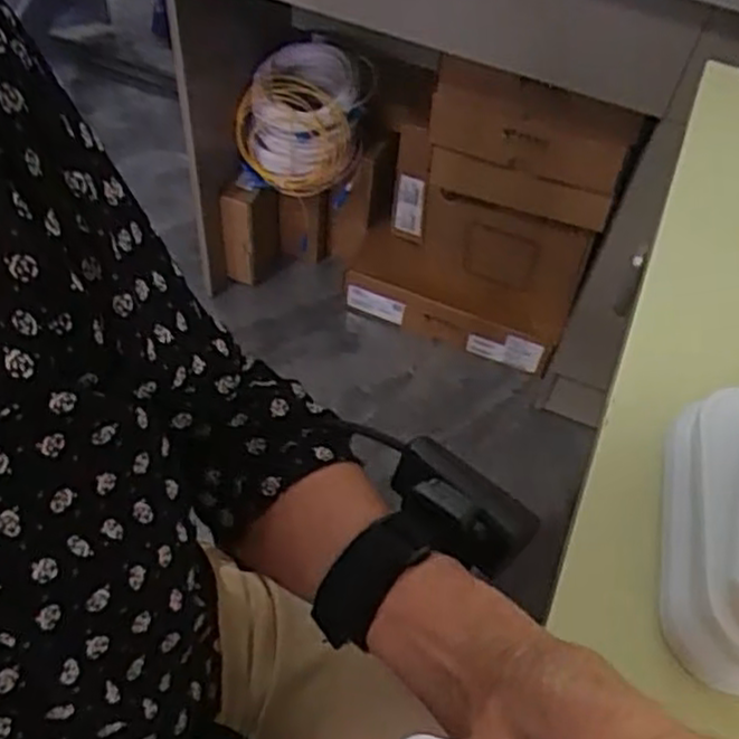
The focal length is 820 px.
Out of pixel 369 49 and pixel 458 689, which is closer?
pixel 458 689

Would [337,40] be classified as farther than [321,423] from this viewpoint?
Yes

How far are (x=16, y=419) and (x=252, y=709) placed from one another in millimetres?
354

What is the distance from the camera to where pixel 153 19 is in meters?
2.02

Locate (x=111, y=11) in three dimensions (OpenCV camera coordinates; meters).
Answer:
(-0.635, -0.880, 2.019)

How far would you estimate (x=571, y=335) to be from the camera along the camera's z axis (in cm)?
125.5

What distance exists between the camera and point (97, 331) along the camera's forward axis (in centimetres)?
28.6

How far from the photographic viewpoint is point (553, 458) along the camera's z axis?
1327mm

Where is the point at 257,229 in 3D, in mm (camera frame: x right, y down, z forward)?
(-190, -237, 1390)

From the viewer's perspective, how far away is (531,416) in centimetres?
135.0

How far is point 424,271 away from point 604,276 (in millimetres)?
379

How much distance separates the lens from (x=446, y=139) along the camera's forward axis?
1144mm

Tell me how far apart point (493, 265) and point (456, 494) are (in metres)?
0.99

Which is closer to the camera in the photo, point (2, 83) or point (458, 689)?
point (2, 83)

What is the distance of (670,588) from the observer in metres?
0.35

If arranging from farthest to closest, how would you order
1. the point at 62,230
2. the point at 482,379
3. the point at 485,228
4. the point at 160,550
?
the point at 482,379
the point at 485,228
the point at 160,550
the point at 62,230

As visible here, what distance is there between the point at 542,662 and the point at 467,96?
2.904ft

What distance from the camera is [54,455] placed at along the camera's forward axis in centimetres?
26.5

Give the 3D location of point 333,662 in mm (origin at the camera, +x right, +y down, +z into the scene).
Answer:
(-25, 205, 569)

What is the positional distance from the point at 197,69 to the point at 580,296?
695 millimetres

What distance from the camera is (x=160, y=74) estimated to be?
1.94m

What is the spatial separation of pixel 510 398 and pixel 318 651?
0.87 metres

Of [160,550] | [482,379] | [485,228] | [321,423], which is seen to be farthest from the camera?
[482,379]
